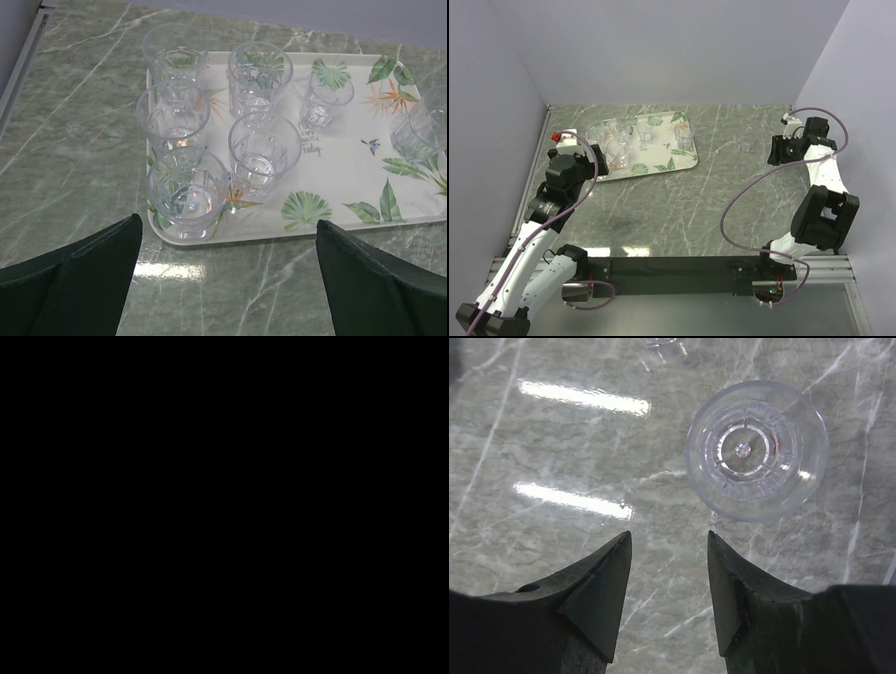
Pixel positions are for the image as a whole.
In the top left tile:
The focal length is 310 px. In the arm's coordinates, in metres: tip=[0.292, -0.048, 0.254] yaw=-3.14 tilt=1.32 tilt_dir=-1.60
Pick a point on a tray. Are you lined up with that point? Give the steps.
Tray: at (335, 182)
Going straight down, the gripper lands at: (205, 287)
Offset right in the picture ~ 0.176 m
Offset up in the picture ~ 0.149 m
Picture right, in the arm's axes = (cos(yaw), sin(yaw)) = (cos(-3.14), sin(-3.14)) = (-1.000, -0.002)
Picture up, in the arm's axes = (-sin(yaw), cos(yaw)) = (0.002, -1.000)
Move = offset right * picture right + offset up * picture up = 0.176 * (-1.000, -0.002) + 0.149 * (0.002, -1.000) = (-0.176, -0.149) m
Goal = tip + move = (0.292, -0.048) + (-0.176, -0.149) = (0.116, -0.197) m
Length of the move = sqrt((-0.176)**2 + (-0.149)**2) = 0.231 m
Lined up (within 0.02 m)? 0.231 >= 0.02, so no
